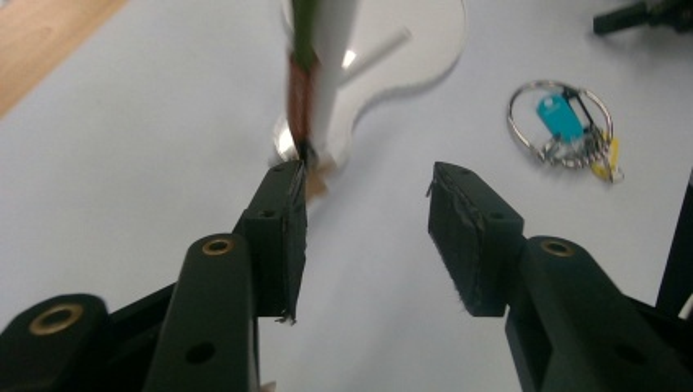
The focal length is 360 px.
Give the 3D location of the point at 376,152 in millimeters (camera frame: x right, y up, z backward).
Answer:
(24, 35, -288)

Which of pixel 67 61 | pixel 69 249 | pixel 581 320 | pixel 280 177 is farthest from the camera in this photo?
pixel 67 61

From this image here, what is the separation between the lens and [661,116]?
1.144ft

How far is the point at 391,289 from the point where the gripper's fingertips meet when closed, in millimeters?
172

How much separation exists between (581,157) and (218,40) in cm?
32.4

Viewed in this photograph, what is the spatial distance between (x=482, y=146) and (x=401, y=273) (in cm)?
13.4

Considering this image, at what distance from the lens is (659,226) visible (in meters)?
0.314

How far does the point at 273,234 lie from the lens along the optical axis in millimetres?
79

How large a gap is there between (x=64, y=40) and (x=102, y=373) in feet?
1.112

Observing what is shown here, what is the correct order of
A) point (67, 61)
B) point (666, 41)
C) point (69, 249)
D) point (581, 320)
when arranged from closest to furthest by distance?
point (581, 320) → point (69, 249) → point (67, 61) → point (666, 41)

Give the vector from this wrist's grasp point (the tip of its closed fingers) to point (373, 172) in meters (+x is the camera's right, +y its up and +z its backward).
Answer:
(0.017, 0.014, -0.176)

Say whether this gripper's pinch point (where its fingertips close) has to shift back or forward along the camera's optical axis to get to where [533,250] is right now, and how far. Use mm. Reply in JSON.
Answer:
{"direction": "back", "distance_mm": 34}

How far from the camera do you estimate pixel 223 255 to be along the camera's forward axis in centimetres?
7.3

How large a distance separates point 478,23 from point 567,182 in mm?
172

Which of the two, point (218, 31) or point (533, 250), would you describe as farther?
point (218, 31)

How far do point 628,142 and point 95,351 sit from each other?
16.58 inches

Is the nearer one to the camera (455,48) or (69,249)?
(69,249)

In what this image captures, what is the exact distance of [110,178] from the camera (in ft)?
0.819

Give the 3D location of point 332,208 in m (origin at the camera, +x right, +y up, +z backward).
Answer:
(-0.011, -0.009, -0.270)

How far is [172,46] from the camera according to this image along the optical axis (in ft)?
0.930

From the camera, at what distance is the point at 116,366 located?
0.061 m

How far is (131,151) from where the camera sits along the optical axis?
25.7cm

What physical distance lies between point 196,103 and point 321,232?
0.139 m

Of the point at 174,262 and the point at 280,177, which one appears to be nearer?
the point at 280,177

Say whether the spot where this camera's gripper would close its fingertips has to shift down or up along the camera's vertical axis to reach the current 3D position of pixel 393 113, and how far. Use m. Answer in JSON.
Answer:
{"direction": "up", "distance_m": 0.065}

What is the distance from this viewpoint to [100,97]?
0.865 feet

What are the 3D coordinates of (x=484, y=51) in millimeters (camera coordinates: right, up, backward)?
(131, 137, -335)
